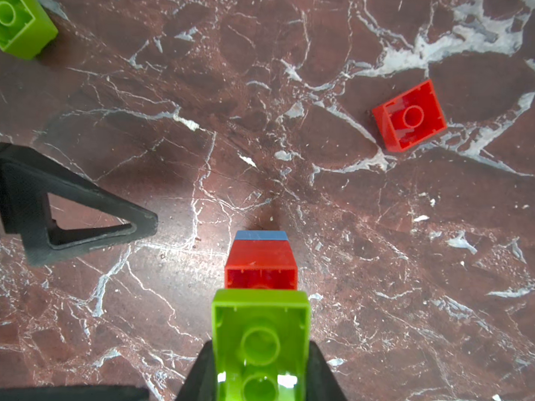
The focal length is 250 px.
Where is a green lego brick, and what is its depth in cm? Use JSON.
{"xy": [261, 320], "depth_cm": 8.2}
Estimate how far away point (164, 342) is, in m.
0.23
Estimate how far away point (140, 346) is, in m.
0.24
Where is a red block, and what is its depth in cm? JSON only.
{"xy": [411, 121], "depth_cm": 16.9}
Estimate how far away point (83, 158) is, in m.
0.20
